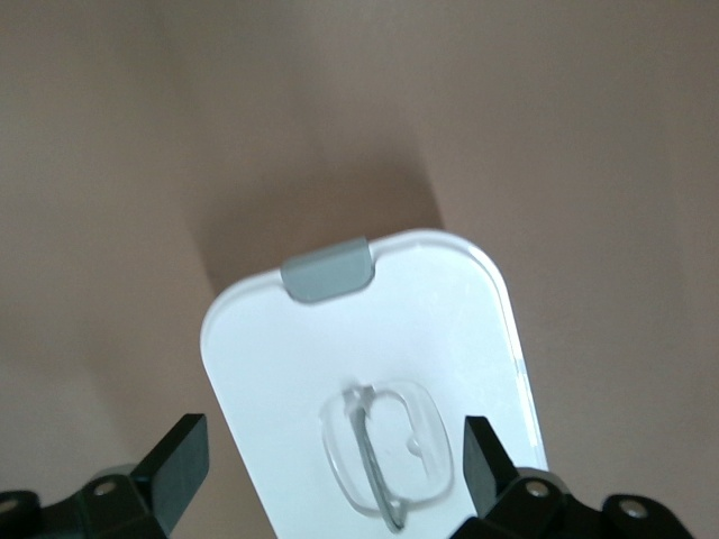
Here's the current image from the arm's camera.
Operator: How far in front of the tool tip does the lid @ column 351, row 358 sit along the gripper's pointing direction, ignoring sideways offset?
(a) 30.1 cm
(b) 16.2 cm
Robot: (b)
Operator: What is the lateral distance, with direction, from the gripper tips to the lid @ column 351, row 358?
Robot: right 0.1 cm
